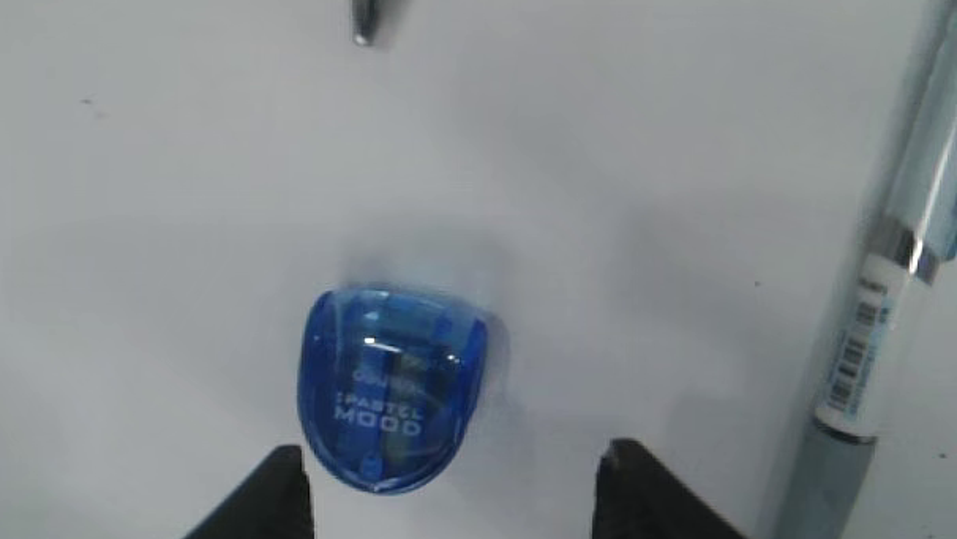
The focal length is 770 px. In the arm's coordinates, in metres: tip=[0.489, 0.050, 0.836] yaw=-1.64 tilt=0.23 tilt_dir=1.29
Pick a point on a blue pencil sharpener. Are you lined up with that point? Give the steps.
Blue pencil sharpener: pixel (392, 391)
Spot straight below the gripper: (486, 362)
Offset right in the image ≈ -0.017 m
Offset up in the image ≈ -0.004 m
Image right, in the arm's axes = (cos(yaw), sin(yaw)) = (cos(-1.64), sin(-1.64)) = (-0.069, -0.998)
Image up, in the arm's axes = (-sin(yaw), cos(yaw)) = (0.998, -0.069)
Move = offset right × image right + offset up × image up = -0.017 × (-0.069, -0.998) + (-0.004) × (0.998, -0.069) = (-0.003, 0.017) m
Goal = tip + move = (0.489, 0.050) + (-0.003, 0.017) = (0.486, 0.067) m
Distance to move = √((-0.003)² + 0.017²) = 0.017 m
Lined up (within 0.02 m)? 0.017 < 0.02, so yes
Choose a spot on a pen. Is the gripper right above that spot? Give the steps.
Pen: pixel (889, 309)
Spot straight below the gripper: (486, 362)
Offset right in the image ≈ 0.072 m
Offset up in the image ≈ 0.015 m
Image right, in the arm's axes = (cos(yaw), sin(yaw)) = (cos(-1.64), sin(-1.64)) = (-0.069, -0.998)
Image up, in the arm's axes = (-sin(yaw), cos(yaw)) = (0.998, -0.069)
Move = offset right × image right + offset up × image up = 0.072 × (-0.069, -0.998) + 0.015 × (0.998, -0.069) = (0.010, -0.073) m
Goal = tip + move = (0.489, 0.050) + (0.010, -0.073) = (0.499, -0.023) m
Distance to move = √(0.010² + (-0.073)²) = 0.074 m
Lined up (within 0.02 m)? 0.074 ≥ 0.02, so no
